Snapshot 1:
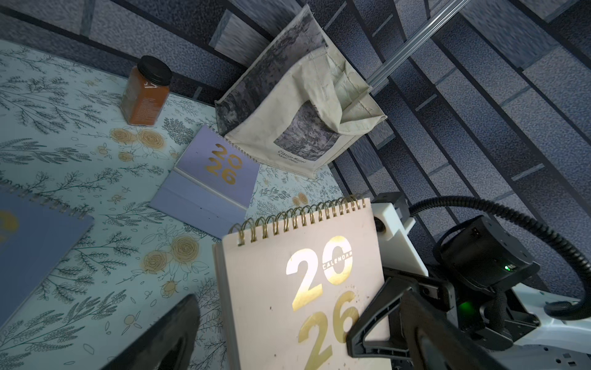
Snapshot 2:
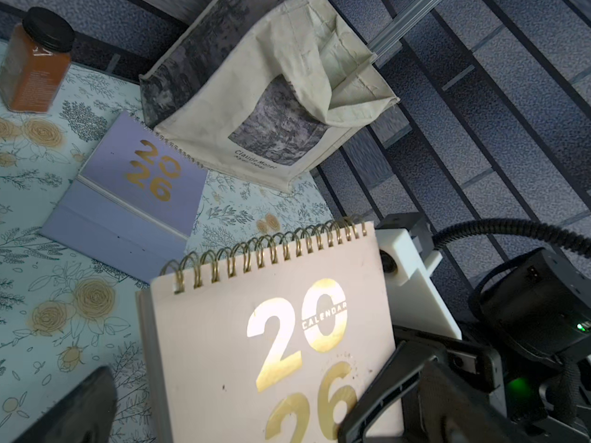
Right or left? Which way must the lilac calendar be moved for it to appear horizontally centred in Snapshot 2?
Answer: Right.
